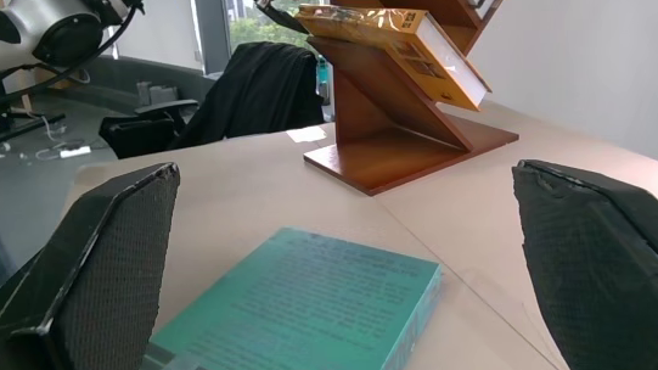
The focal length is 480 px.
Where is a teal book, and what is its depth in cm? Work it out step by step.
Location: (305, 334)
Opposite edges: (168, 324), (426, 324)
Apparent span = 426 − 168 = 258 px
True span ≈ 19.8 cm
Distance from the camera = focal length × true span / apparent span = 480 × 19.8 / 258 = 36.8 cm
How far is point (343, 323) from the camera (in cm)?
34.6
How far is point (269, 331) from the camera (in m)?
0.348
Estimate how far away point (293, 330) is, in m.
0.346
